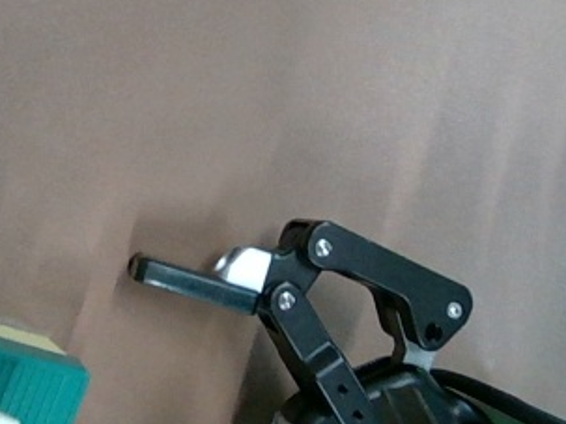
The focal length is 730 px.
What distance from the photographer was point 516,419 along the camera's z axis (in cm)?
23.1

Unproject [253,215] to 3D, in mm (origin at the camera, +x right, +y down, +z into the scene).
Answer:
(-11, 1, 254)

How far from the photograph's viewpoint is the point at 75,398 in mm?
187

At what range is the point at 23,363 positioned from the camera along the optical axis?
176 millimetres

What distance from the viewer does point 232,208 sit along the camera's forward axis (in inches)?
9.73

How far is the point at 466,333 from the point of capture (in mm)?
341

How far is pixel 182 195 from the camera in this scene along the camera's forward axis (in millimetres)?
233

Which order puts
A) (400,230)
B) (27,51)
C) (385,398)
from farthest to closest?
(400,230) → (27,51) → (385,398)

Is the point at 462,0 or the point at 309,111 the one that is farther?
the point at 462,0

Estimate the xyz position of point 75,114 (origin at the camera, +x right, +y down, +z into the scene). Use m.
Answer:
(-0.061, -0.028, 0.206)

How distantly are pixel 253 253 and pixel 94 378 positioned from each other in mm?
63

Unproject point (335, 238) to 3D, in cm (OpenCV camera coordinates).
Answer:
(1.5, 0.7, 22.1)

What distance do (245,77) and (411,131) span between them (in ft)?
0.287

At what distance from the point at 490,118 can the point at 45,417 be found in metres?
0.234

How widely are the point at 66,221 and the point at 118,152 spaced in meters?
0.026

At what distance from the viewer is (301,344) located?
8.61 inches

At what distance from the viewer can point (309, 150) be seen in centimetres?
26.6

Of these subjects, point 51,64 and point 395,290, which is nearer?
point 51,64

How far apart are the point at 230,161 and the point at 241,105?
19mm

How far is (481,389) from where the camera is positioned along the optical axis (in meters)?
0.239

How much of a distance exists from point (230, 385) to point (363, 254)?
73 mm

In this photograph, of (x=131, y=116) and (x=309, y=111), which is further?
(x=309, y=111)

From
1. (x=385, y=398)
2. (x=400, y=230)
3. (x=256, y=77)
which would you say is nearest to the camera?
(x=385, y=398)
